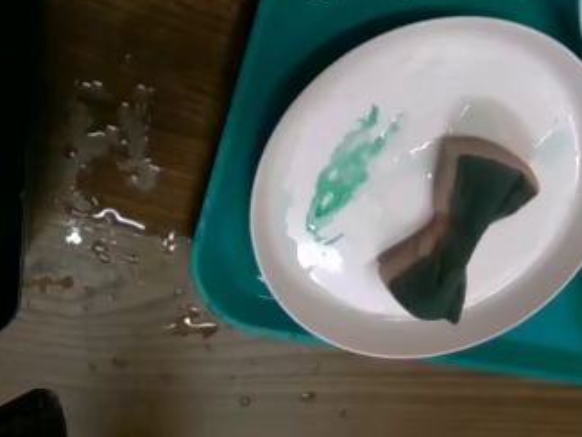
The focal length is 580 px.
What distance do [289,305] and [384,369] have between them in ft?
0.318

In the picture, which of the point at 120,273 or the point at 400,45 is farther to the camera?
the point at 120,273

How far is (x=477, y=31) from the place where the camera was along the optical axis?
245 mm

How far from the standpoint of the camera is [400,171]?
28.8 centimetres

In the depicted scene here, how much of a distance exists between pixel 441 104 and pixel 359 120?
4.1cm

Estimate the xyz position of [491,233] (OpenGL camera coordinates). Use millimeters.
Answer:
(110, -8, -312)

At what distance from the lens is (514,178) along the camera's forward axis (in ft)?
0.872

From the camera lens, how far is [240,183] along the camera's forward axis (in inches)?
11.08

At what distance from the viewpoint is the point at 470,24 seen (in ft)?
0.791

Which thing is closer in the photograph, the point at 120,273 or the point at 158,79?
the point at 158,79

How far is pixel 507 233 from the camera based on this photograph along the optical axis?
313 millimetres

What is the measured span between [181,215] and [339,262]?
0.085m

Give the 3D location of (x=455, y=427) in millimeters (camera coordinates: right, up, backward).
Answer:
(114, -145, -393)

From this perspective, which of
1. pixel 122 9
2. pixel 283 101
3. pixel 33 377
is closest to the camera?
pixel 122 9

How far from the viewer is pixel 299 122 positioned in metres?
0.265

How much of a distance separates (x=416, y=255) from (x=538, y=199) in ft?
0.246

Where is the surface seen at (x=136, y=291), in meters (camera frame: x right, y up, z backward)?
(-0.079, -0.038, -0.310)

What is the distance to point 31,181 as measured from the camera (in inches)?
10.83

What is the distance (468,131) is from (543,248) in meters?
0.090

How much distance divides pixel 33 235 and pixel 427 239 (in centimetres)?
19.3

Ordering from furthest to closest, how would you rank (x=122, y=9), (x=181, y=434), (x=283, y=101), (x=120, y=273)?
(x=181, y=434) > (x=120, y=273) > (x=283, y=101) > (x=122, y=9)

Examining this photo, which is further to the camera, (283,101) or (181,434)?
(181,434)

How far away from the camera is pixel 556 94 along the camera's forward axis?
0.890 feet
